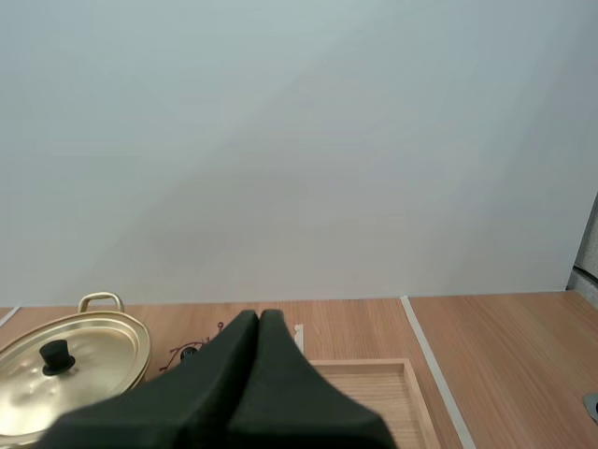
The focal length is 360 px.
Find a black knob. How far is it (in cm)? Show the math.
Pixel: (57, 357)
Opposite edges: (50, 341), (61, 372)
Span in the image = sqrt((61 - 50)^2 + (372 - 341)^2) = 33 px
Physical span: about 3.1 cm
Distance = focal length * physical span / span in the image = 360 * 3.1 / 33 = 33.8 cm
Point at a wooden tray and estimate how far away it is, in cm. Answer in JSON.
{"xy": [385, 385], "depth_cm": 39.9}
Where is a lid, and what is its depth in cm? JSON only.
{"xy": [84, 357], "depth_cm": 36.5}
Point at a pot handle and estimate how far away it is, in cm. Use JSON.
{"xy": [103, 295], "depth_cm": 44.0}
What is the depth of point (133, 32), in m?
0.402
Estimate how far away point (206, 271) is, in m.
0.543
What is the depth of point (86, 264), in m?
0.537
